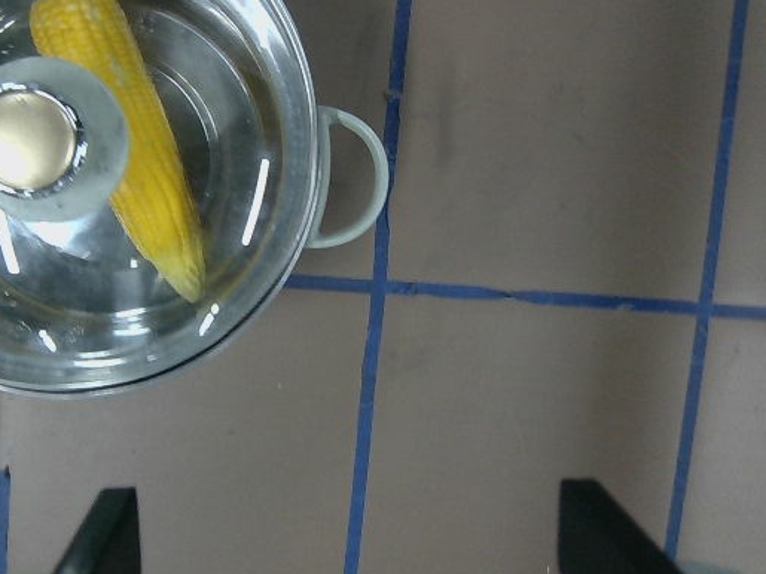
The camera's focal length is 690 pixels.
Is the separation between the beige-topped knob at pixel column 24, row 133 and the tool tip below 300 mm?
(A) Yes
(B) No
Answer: A
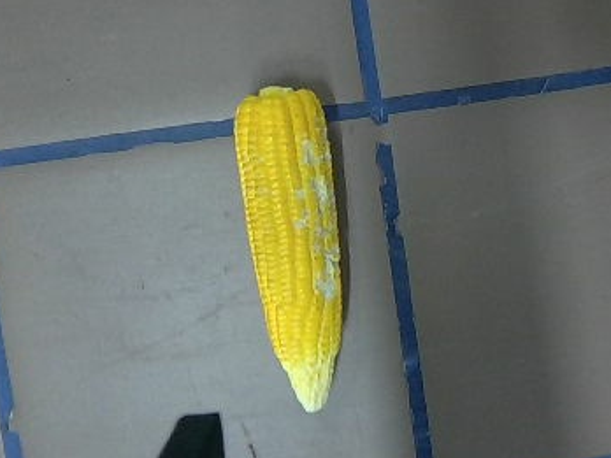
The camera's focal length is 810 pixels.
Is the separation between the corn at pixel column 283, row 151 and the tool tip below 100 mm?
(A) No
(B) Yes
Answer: A
